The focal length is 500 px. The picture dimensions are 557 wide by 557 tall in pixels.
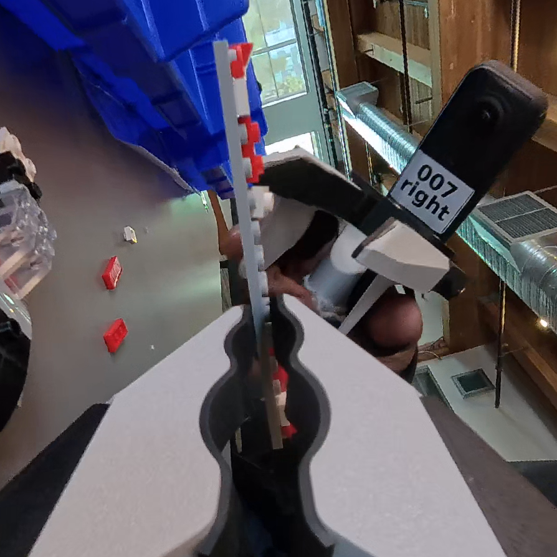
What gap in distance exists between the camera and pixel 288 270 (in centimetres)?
26.7

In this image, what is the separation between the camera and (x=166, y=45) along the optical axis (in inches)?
11.07

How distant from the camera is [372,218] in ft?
0.859

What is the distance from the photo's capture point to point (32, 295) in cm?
16.7

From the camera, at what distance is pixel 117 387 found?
0.214 m

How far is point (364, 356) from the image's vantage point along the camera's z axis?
0.106m
